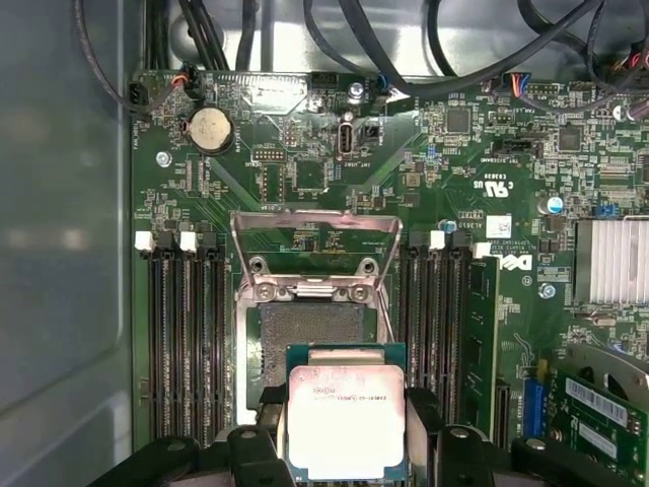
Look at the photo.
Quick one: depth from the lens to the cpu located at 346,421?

14.3 centimetres

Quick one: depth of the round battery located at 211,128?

19.4 centimetres

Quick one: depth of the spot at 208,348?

20.2 centimetres

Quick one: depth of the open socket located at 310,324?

19.9 centimetres

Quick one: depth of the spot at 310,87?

20.0 centimetres

